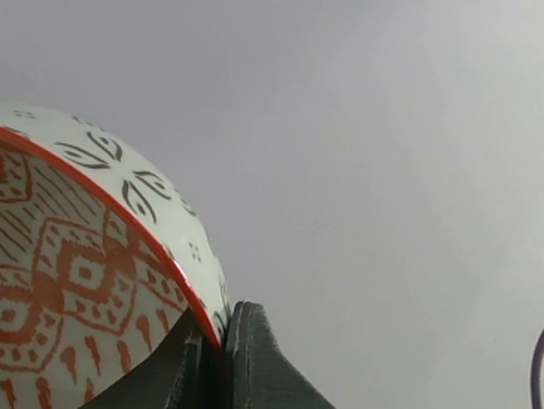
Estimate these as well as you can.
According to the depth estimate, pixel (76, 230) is 17 centimetres from the camera.
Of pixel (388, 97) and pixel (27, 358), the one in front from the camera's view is pixel (27, 358).
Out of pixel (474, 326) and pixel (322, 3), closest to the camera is pixel (322, 3).
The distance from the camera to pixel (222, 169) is 50 centimetres.
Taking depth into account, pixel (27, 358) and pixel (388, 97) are 43 centimetres apart.
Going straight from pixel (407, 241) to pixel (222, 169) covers 21 centimetres.
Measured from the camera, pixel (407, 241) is 59 centimetres away.
